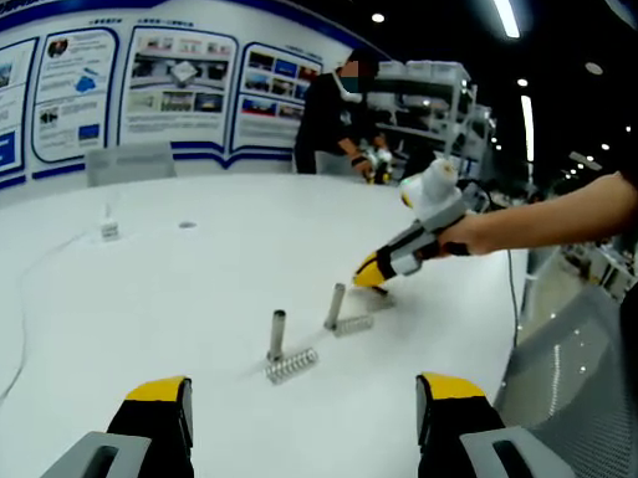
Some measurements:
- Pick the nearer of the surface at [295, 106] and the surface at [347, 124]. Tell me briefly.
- The surface at [347, 124] is closest.
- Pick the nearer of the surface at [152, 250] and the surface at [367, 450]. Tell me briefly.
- The surface at [367, 450] is closest.
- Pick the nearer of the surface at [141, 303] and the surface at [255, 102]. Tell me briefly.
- The surface at [141, 303] is closest.
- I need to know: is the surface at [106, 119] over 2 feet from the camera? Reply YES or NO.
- YES
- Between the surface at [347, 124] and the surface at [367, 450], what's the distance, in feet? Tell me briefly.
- 5.1 feet
